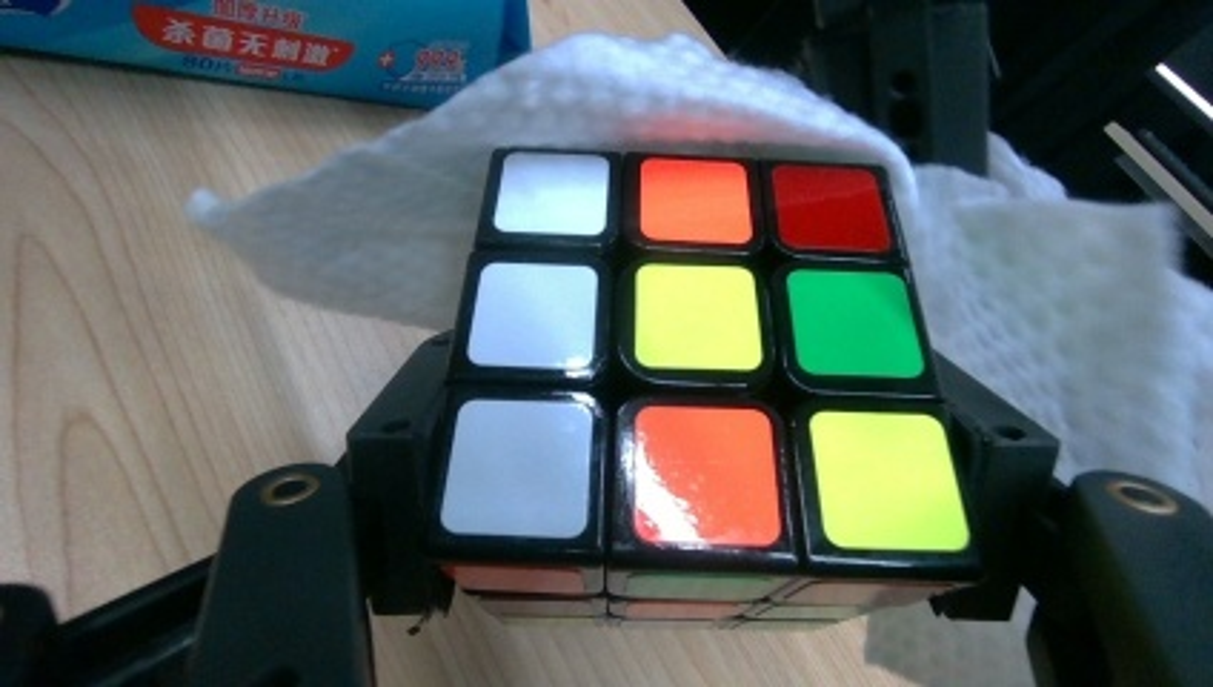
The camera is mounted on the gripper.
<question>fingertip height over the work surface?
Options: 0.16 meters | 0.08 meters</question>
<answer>0.08 meters</answer>
